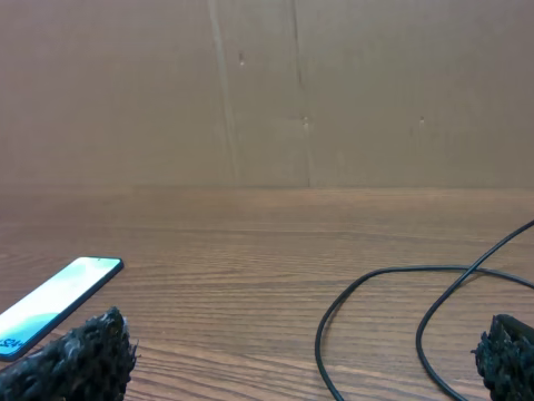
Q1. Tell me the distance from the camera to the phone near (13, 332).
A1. 36.5 cm

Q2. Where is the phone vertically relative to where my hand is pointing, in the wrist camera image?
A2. 20.4 cm down

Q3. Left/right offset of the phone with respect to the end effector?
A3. 30.8 cm left

